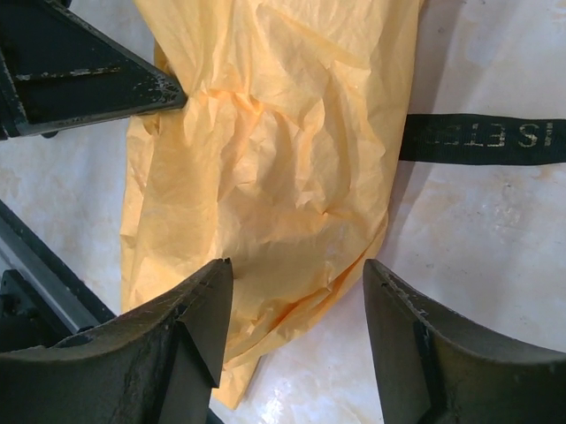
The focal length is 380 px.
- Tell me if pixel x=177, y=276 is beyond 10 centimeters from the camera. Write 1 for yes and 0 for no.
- 1
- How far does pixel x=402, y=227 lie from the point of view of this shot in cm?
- It's 17.4 centimeters away.
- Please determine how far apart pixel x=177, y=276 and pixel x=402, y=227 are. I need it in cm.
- Approximately 10.9 centimeters.
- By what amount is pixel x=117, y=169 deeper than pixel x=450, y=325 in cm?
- Close to 23.7 centimeters.
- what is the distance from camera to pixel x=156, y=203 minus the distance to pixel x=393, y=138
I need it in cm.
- Around 4.5 centimeters deeper.
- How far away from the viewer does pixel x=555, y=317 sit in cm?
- That's 13.7 centimeters.
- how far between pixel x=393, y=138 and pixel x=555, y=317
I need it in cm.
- It comes to 9.2 centimeters.
